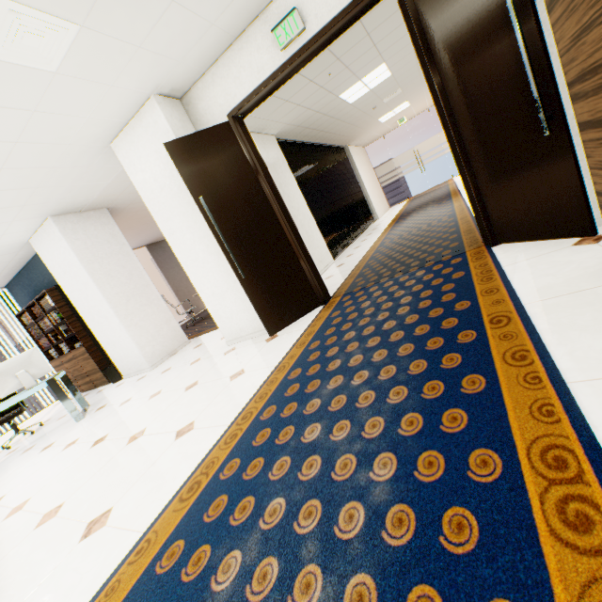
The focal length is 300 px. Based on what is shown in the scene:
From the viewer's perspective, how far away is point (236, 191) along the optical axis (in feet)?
11.5

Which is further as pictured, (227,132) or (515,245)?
(227,132)

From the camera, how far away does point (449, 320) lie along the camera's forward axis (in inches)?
79.9

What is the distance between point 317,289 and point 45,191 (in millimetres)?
3915

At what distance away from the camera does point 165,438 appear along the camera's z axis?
2.47 metres

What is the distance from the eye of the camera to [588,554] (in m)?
0.71

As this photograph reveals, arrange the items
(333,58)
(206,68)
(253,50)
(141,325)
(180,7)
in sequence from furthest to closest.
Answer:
(141,325), (333,58), (206,68), (253,50), (180,7)

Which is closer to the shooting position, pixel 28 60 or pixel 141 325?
pixel 28 60

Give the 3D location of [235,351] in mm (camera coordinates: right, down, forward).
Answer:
(-852, 656, 3922)

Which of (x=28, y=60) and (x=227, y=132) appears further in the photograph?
(x=227, y=132)

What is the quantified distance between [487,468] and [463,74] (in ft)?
9.28

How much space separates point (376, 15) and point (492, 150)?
298cm

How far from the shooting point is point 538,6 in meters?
1.97

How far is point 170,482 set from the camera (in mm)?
1852

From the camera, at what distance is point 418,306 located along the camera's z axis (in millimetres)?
2479

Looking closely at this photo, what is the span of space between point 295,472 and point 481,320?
4.56ft

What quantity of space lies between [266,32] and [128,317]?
4695 millimetres

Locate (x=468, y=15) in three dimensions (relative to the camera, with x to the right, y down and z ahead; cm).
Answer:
(120, -204, 215)

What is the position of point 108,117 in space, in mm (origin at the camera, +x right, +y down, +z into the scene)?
(-2097, -2005, 3281)

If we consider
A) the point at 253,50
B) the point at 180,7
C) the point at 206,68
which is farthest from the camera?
the point at 206,68

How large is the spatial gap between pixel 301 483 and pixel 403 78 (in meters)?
8.68

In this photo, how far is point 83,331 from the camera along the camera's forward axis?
608 centimetres

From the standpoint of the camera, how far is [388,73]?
20.5ft
